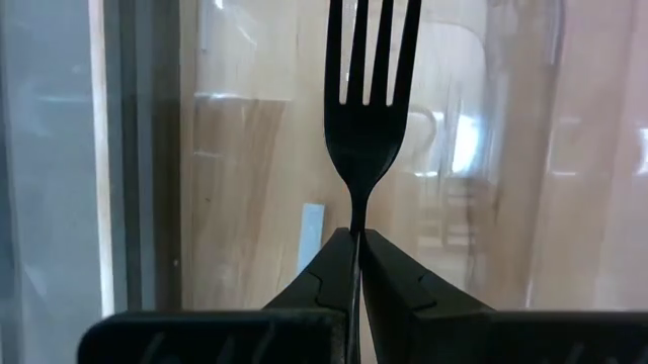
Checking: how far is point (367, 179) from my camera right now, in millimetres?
About 96 millimetres from the camera.
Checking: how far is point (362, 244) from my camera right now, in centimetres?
Looks like 9.3 centimetres.
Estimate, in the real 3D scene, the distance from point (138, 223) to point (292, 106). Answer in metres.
~0.082 metres
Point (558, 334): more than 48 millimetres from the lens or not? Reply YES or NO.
NO.
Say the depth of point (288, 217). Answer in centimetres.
The camera is 14.4 centimetres from point (288, 217).
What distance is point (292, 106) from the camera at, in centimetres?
It's about 13.8 centimetres away.
